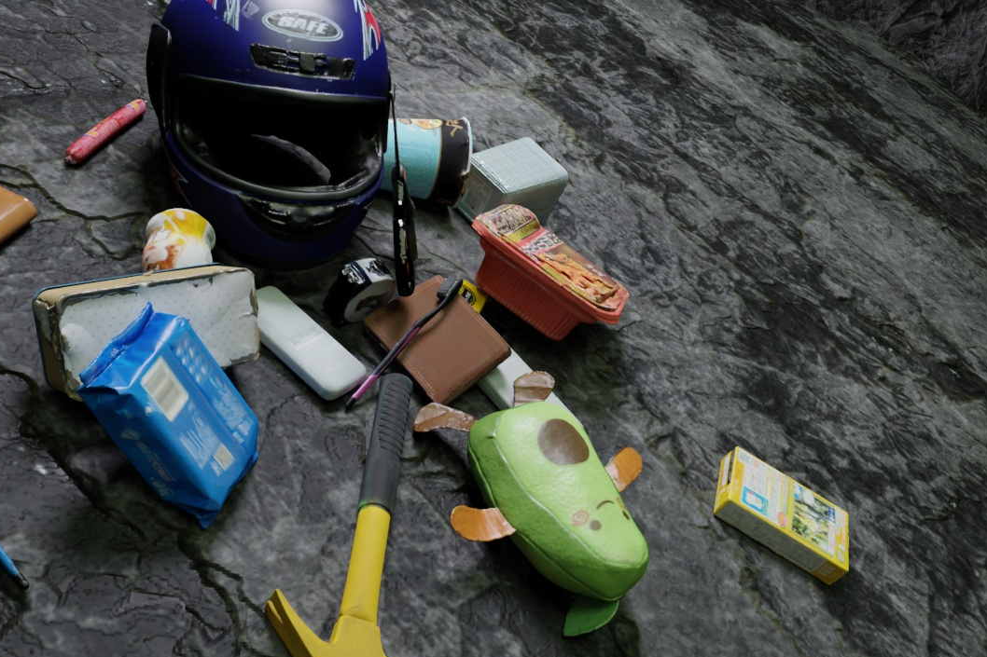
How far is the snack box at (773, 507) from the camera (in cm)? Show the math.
Edge pixels: (717, 475), (848, 555)
Actual span parallel to the image plane ≈ 15.9 cm
Span in the image = √((848 − 717)² + (555 − 475)²) = 153 px
Focal length ≈ 860 px
Distance = focal length × actual span ÷ span in the image = 860 × 15.9 ÷ 153 = 89.4 cm
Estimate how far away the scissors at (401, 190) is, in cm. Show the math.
Edge pixels: (393, 87), (400, 297)
Actual span parallel to the image plane ≈ 21.4 cm
Span in the image = √((400 − 393)² + (297 − 87)²) = 210 px
Distance = focal length × actual span ÷ span in the image = 860 × 21.4 ÷ 210 = 87.6 cm
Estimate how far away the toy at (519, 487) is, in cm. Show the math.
Edge pixels: (418, 410), (619, 604)
Actual span parallel to the image plane ≈ 24.4 cm
Span in the image = √((619 − 418)² + (604 − 410)²) = 279 px
Distance = focal length × actual span ÷ span in the image = 860 × 24.4 ÷ 279 = 75.2 cm
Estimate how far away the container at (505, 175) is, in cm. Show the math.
Edge pixels: (466, 180), (569, 180)
Actual span parallel to the image plane ≈ 13.0 cm
Span in the image = 569 − 466 = 103 px
Distance = focal length × actual span ÷ span in the image = 860 × 13.0 ÷ 103 = 108.5 cm
